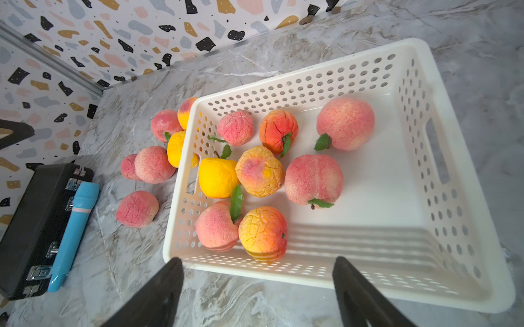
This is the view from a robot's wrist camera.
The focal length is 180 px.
Q1. Which lies nearer to the arm's fingertips, the basket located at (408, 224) or the green leaf located at (237, 196)?
A1. green leaf

Q2. Could you tell me how far to the left or right the pink peach located at (137, 210) is from the fingers? Report lengths in mm. Roughly is fine. Positive means right.
A2. -228

Q3. find the forward offset of the pink peach located at (137, 210) from the fingertips along the gripper's axis
Report lengths in mm. Roughly is fine.
A3. 205

